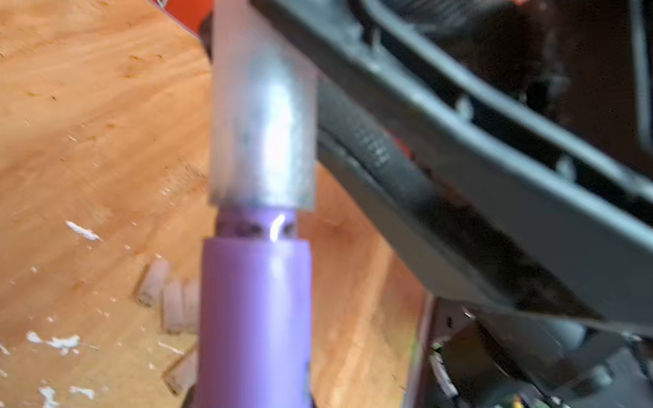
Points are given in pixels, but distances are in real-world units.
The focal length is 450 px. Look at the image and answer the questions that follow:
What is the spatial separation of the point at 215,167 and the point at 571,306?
6.4 cm

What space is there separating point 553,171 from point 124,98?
491 millimetres

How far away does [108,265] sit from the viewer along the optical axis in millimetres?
338

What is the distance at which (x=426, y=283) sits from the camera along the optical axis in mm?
108

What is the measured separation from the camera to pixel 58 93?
16.44 inches

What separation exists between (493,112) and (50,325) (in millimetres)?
319

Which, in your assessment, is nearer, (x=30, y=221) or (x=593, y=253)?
(x=593, y=253)

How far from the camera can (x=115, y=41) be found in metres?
0.529

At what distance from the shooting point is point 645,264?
7.2cm

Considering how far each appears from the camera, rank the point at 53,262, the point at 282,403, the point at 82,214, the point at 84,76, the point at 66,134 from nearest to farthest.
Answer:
the point at 282,403 → the point at 53,262 → the point at 82,214 → the point at 66,134 → the point at 84,76

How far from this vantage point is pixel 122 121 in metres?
0.446

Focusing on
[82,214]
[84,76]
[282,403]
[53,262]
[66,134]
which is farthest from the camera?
[84,76]

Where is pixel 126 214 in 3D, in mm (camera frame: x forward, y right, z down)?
(377, -180, 9)

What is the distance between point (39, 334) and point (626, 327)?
31.5cm

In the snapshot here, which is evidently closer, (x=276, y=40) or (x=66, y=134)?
(x=276, y=40)

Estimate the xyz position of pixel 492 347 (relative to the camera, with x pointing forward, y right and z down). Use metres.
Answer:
(0.430, 0.133, 0.109)

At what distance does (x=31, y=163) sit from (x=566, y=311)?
401mm

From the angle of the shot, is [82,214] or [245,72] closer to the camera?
[245,72]

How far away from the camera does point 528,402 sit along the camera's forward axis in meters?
0.501

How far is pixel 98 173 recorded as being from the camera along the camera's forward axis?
0.385 m

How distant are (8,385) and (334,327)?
26.8 centimetres

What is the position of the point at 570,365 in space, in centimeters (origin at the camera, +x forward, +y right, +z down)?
(37.2, 16.5, 10.3)

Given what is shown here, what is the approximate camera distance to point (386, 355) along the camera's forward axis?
44.8 cm
